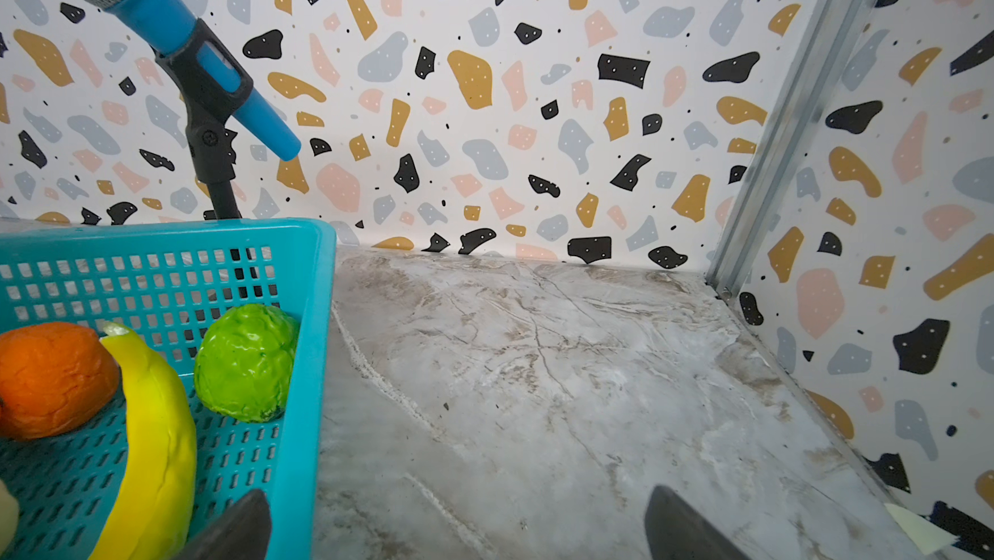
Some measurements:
<question>Would moving the gripper 3.7 in in its pointing direction leave it still before the basket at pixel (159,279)? Return JSON.</question>
<answer>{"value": true}</answer>
<question>Would moving the gripper 1.3 in in its pointing direction leave it still before the banana? Return JSON.</question>
<answer>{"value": true}</answer>
<question>Would moving the gripper 4 in in its pointing direction leave it still before the green fruit? Return JSON.</question>
<answer>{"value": true}</answer>
